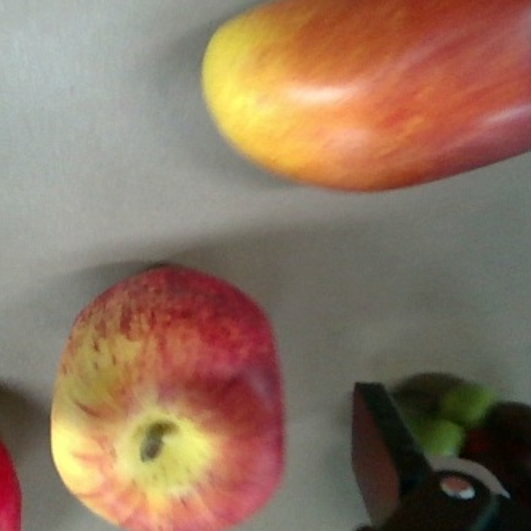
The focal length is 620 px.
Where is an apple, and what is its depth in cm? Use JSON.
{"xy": [168, 405], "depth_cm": 16.0}
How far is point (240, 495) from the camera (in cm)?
16.5
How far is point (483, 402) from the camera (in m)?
0.20
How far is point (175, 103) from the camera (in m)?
0.21
